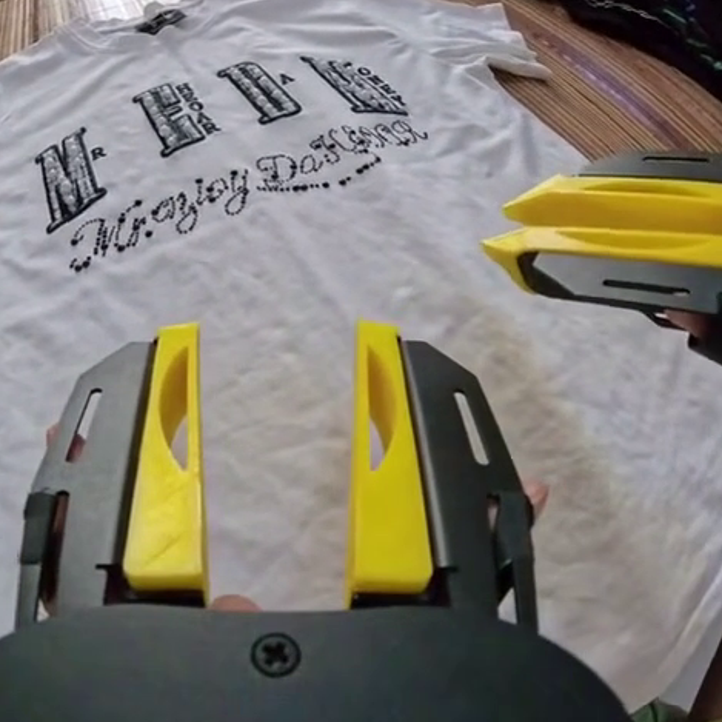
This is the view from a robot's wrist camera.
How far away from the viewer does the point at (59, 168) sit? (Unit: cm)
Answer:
34.8
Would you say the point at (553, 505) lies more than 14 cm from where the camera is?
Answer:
Yes.
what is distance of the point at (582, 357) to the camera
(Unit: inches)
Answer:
13.6
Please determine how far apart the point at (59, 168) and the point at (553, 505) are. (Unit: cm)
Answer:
53.6
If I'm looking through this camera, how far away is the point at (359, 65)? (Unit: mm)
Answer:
492
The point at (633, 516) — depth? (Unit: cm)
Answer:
29.4
